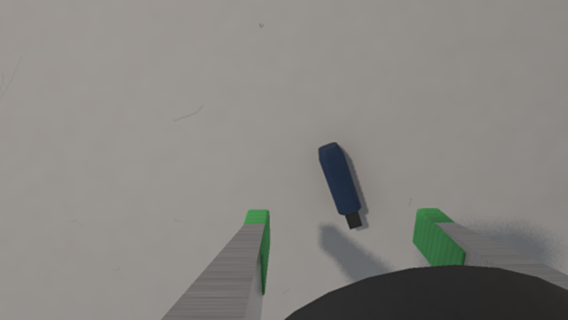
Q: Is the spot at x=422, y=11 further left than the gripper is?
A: nope
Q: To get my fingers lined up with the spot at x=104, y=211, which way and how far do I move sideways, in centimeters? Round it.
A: left: 14 cm
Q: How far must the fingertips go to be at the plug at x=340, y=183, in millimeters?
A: 38 mm
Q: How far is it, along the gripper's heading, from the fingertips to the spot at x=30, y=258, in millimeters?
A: 52 mm
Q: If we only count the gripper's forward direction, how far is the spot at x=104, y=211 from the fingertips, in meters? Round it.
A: 0.05 m
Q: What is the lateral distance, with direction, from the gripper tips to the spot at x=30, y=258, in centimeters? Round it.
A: left: 20 cm
